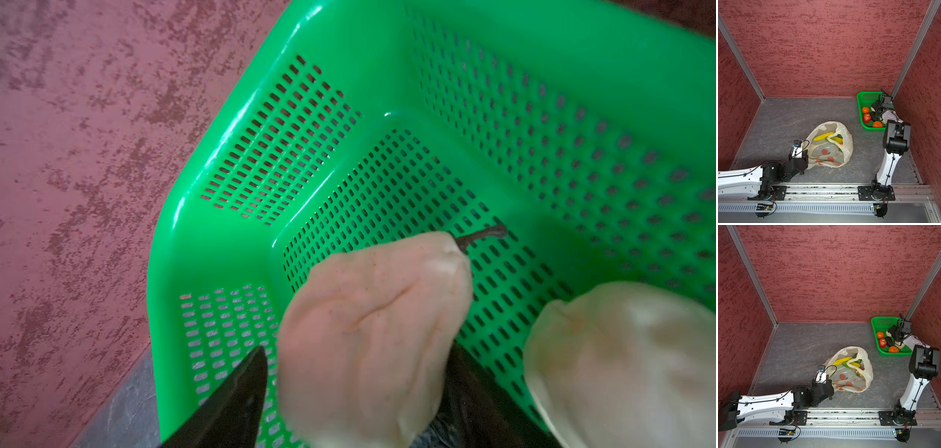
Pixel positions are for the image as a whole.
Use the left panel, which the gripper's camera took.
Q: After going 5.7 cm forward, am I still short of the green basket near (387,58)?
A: yes
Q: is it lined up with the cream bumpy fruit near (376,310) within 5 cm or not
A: yes
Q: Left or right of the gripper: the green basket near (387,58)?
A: right
